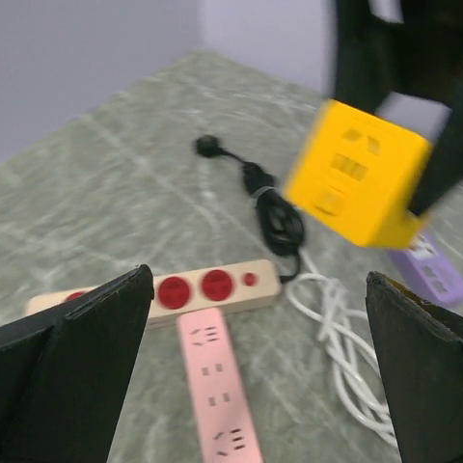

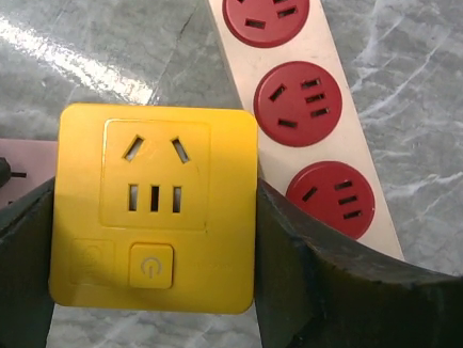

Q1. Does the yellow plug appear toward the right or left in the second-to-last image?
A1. right

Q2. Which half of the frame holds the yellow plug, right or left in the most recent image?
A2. left

